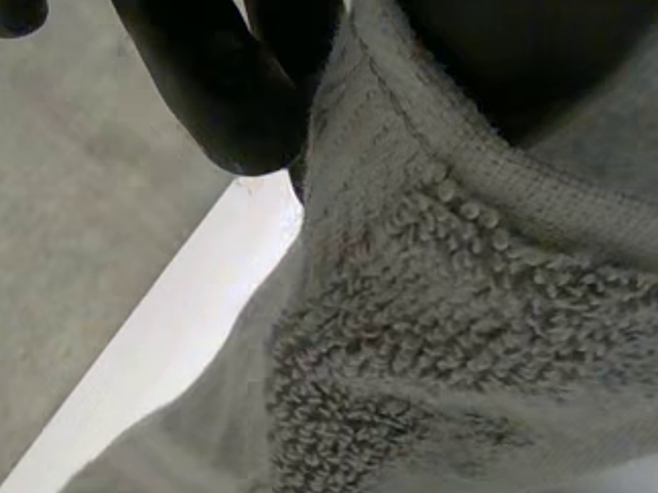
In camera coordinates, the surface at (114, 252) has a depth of 0.679 m.
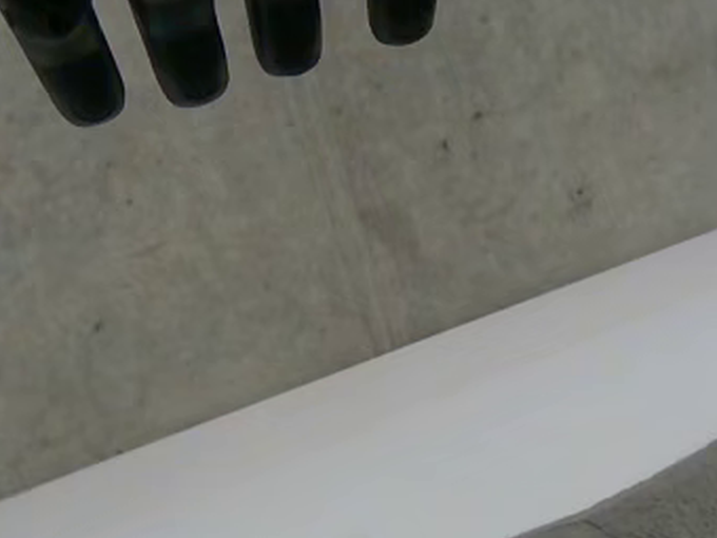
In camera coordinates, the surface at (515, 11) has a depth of 0.716 m.
